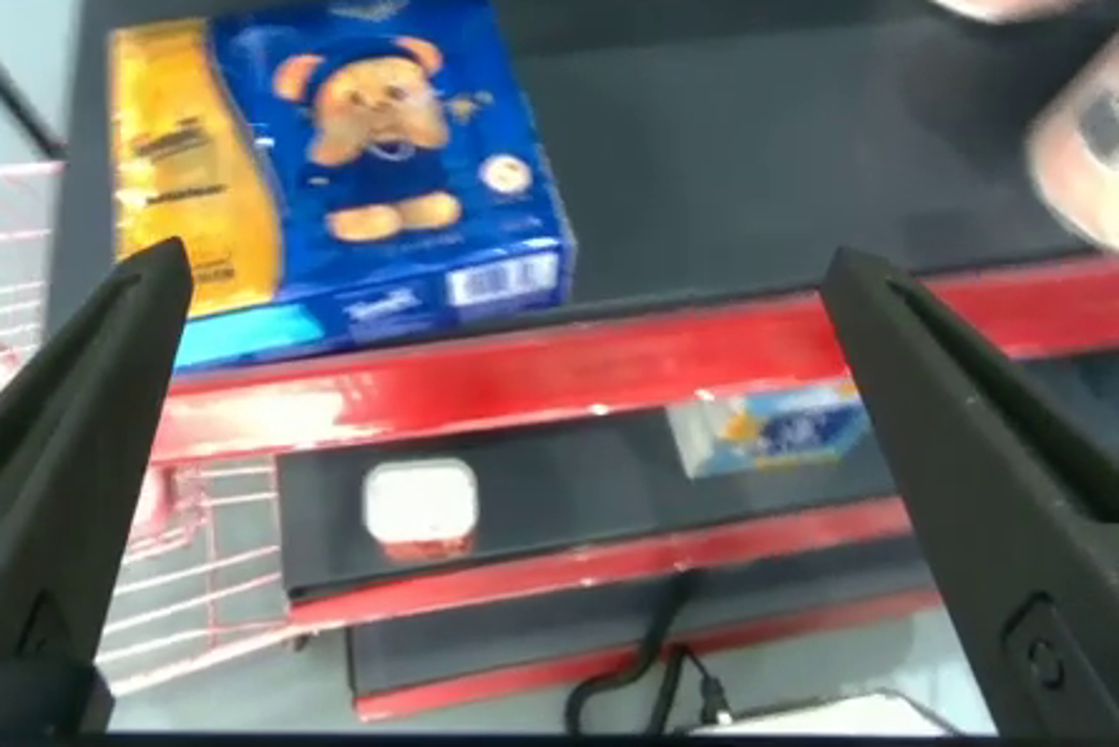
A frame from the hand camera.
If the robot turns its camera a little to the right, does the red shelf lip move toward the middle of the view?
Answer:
yes
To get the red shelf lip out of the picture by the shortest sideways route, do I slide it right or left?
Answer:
right
